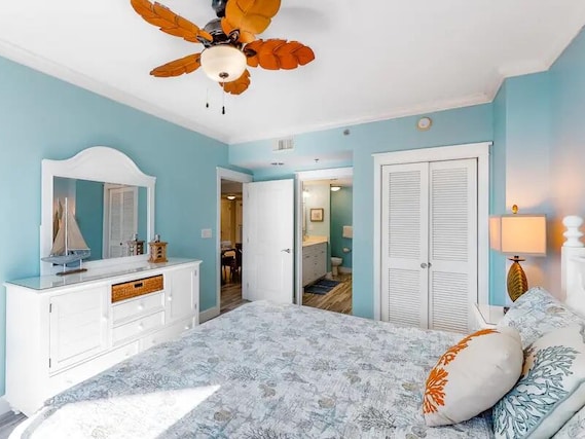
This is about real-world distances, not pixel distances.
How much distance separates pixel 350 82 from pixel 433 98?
957 mm

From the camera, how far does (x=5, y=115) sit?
2.09m

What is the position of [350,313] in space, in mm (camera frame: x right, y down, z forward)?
(843, 1354, 4014)

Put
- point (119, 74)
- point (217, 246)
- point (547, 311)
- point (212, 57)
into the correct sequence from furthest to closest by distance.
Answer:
point (217, 246)
point (119, 74)
point (212, 57)
point (547, 311)

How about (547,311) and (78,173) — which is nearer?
(547,311)

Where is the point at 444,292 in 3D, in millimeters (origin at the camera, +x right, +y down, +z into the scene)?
(1645, 787, 2941)

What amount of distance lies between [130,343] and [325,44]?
277cm

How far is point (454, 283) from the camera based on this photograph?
289 centimetres

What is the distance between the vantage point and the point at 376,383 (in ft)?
3.84

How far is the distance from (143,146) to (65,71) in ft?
2.83

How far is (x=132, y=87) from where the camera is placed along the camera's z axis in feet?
8.82

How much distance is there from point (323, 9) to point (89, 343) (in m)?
2.73

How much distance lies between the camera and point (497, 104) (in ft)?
8.37

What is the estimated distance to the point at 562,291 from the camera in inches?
62.1

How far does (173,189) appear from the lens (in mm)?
3387

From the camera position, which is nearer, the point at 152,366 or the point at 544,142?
the point at 152,366

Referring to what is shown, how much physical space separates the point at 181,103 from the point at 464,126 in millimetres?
2947

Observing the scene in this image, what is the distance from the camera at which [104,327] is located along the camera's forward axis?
220 cm

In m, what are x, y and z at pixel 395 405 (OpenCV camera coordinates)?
(0.39, 0.69, 1.03)

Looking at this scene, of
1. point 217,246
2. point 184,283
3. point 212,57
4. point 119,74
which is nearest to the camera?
point 212,57

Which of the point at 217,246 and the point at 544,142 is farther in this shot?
the point at 217,246

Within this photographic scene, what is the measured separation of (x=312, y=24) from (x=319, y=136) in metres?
1.87

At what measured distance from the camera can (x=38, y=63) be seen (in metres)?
2.21
